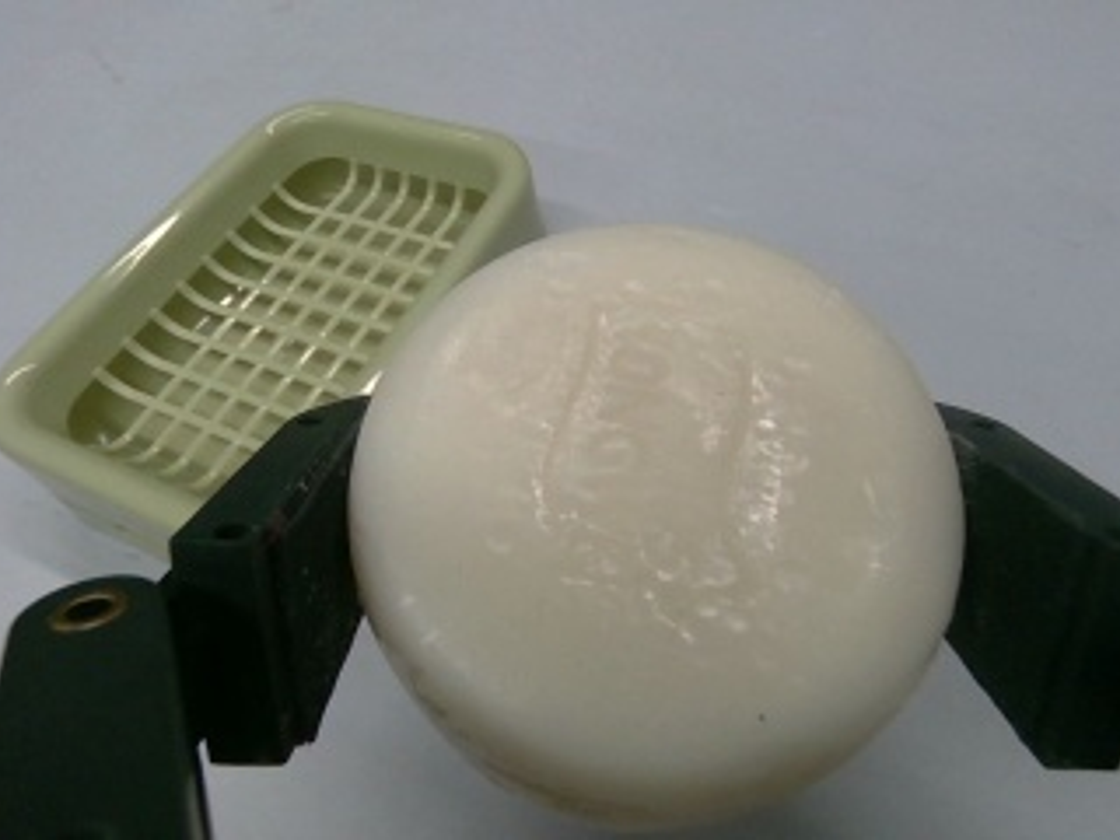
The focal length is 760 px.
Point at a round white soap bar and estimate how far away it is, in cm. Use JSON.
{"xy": [659, 533], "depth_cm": 7.2}
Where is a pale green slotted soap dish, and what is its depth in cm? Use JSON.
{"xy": [243, 320], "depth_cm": 18.8}
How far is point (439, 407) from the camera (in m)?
0.079
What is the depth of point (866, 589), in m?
0.069
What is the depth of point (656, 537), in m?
0.072
